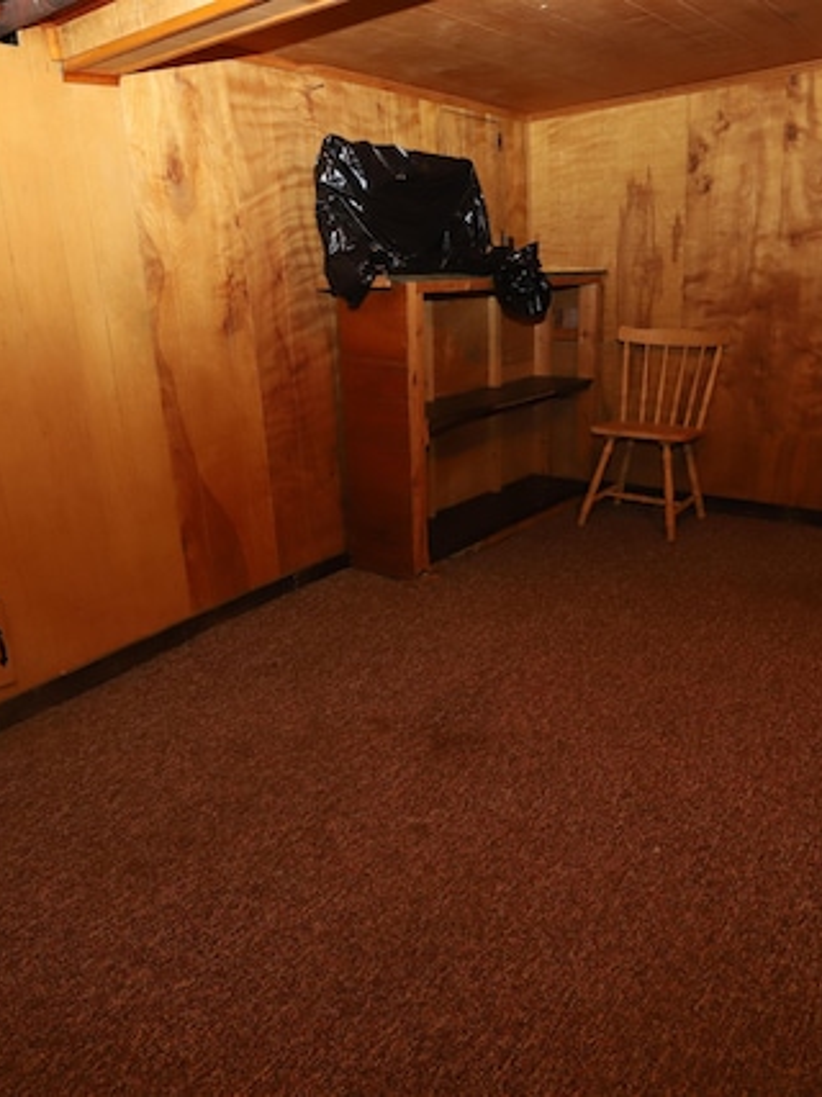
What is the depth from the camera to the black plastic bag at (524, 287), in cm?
324.4
